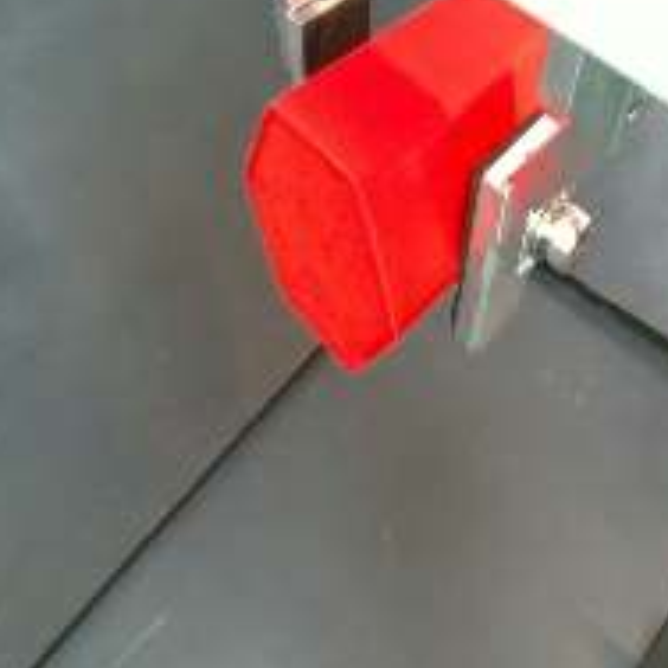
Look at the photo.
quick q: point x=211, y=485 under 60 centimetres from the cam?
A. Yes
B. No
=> A. Yes
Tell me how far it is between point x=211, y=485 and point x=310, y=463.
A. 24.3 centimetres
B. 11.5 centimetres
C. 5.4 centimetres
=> C. 5.4 centimetres
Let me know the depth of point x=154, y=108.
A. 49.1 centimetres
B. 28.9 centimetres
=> B. 28.9 centimetres
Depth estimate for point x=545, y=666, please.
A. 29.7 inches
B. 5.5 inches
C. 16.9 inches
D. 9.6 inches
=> D. 9.6 inches
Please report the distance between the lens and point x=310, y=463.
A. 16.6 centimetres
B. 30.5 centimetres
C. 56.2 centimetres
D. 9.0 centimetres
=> B. 30.5 centimetres
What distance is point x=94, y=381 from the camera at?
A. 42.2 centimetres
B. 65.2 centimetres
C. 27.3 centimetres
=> C. 27.3 centimetres
